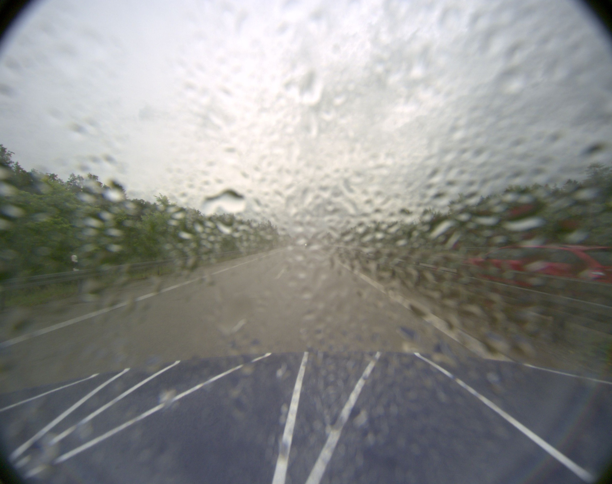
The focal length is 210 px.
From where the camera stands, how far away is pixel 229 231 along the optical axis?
3251cm

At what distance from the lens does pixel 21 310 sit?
6002 millimetres

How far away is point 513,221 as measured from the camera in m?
19.7

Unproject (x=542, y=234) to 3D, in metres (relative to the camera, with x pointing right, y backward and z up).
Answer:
(18.25, -16.70, 0.77)

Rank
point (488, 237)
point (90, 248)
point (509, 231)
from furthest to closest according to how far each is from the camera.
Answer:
point (488, 237) > point (509, 231) > point (90, 248)

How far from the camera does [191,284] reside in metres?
9.21

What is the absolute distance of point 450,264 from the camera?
14643 millimetres

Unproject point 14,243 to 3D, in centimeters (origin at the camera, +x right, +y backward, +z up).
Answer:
(-1145, -842, 2)

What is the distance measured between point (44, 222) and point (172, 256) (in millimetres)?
9226

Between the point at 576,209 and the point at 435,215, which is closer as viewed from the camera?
the point at 576,209

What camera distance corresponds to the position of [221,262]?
19.5 meters

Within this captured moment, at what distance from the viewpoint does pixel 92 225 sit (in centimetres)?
1144

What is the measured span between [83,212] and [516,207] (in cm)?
3160

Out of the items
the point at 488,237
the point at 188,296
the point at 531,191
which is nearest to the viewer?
the point at 188,296

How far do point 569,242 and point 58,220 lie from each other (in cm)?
3162

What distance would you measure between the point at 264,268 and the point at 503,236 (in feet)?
78.3

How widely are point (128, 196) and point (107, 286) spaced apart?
82900mm

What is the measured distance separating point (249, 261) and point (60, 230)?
37.2 feet

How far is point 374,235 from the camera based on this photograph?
59559 millimetres

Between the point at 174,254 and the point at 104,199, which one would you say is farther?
the point at 104,199

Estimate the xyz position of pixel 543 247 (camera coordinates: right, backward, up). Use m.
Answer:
(18.66, -17.00, -0.22)

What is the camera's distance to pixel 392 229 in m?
47.5

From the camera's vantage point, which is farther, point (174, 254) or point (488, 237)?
point (488, 237)
